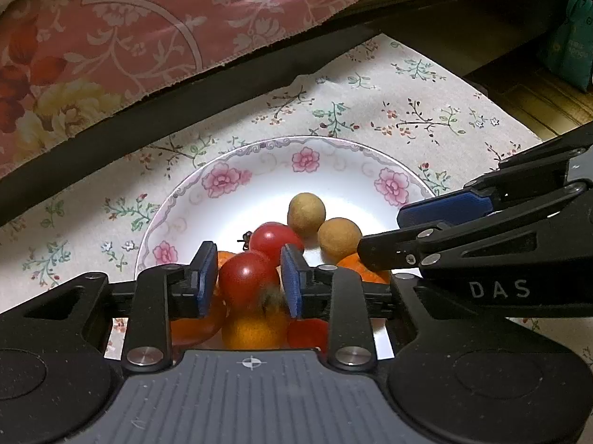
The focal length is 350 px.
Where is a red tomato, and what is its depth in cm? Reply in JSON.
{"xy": [248, 271], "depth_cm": 13.7}
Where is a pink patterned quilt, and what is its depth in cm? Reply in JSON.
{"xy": [156, 14], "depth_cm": 24.3}
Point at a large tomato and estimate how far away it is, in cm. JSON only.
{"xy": [187, 333], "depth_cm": 15.0}
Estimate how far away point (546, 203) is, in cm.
8.3
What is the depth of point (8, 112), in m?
0.217
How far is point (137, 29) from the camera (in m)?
0.241
